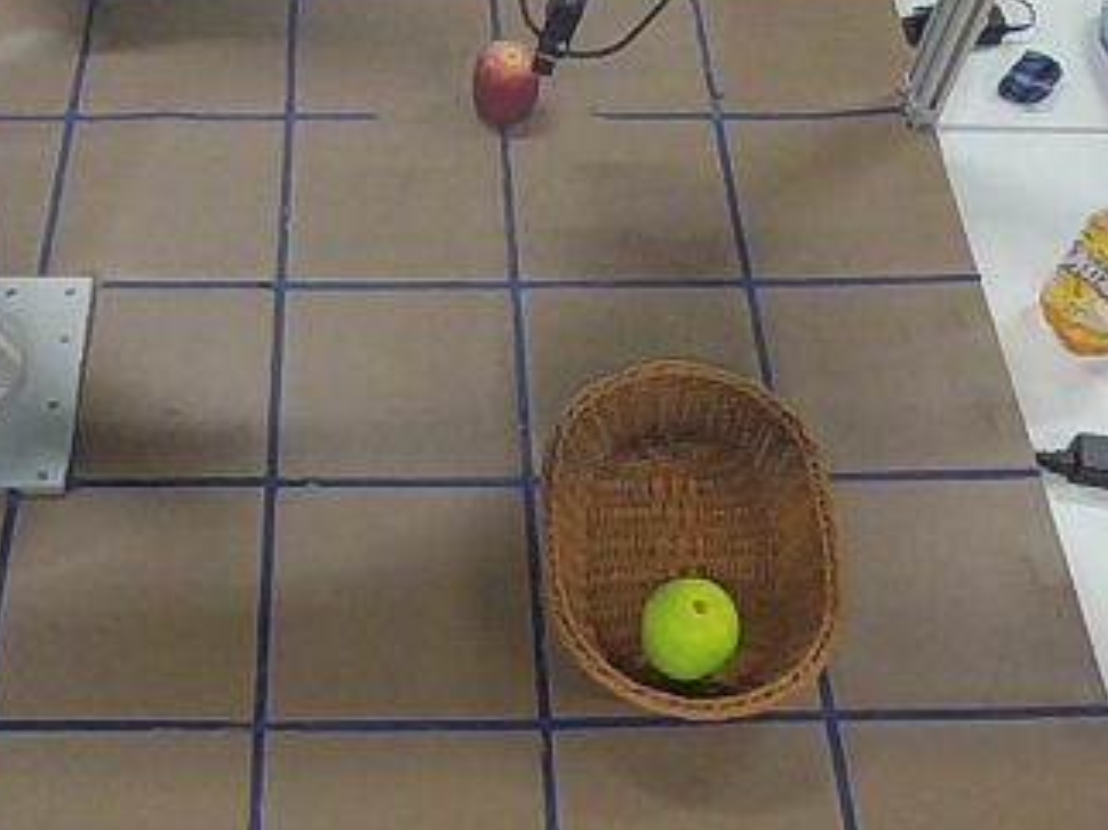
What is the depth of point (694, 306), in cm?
128.2
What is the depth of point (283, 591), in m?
1.124
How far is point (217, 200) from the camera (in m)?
1.357
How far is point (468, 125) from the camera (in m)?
1.413
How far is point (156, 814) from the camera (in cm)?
102.5
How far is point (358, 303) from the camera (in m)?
1.290
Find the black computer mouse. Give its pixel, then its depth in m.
(1034, 77), 1.529 m
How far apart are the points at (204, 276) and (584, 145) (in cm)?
45.4
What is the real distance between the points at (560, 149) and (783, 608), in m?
0.614
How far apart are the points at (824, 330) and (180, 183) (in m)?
0.693
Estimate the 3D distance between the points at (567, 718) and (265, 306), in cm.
52.4
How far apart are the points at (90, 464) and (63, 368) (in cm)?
11.0
